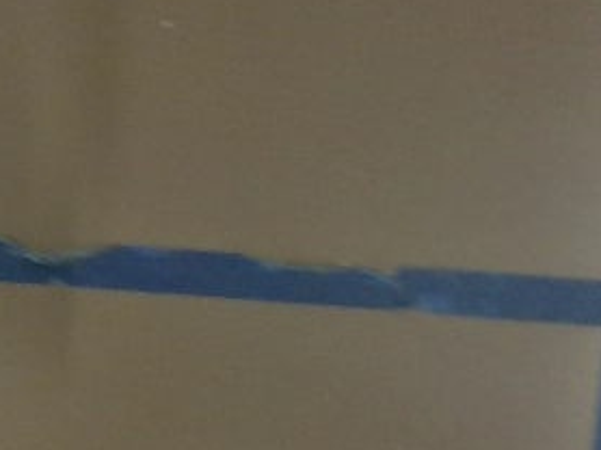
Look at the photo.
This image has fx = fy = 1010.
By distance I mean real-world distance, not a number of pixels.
1. Distance of the point at (357, 7) relative to the point at (206, 442)?
I get 9.8 centimetres.
2. Let me know the depth of the point at (176, 290).
About 21.3 centimetres from the camera.
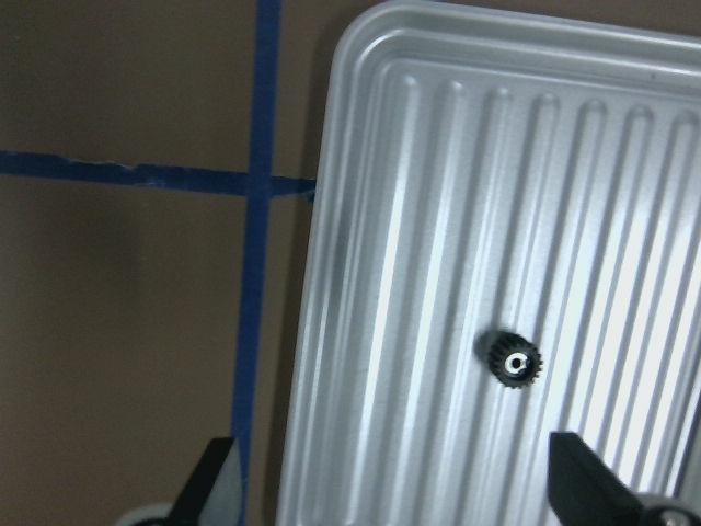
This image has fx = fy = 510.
3. Distance of the point at (686, 221) relative to the point at (237, 347)?
I get 20.5 centimetres.
4. Let me know the depth of the point at (99, 502).
About 24.0 centimetres from the camera.
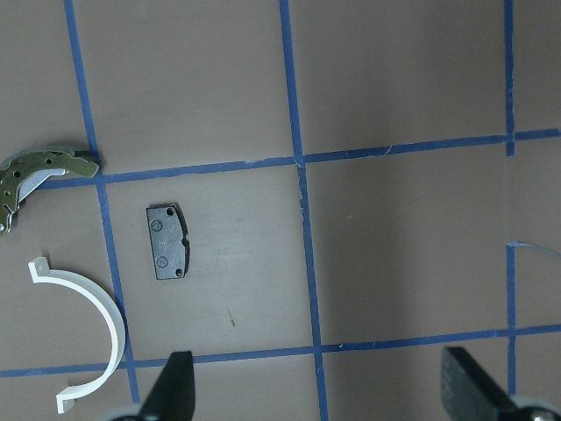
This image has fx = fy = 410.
5. Distance of the point at (269, 307) relative to the point at (70, 147)?
I get 30.4 centimetres.
6. Let me know the depth of the point at (532, 290).
About 49.2 centimetres from the camera.
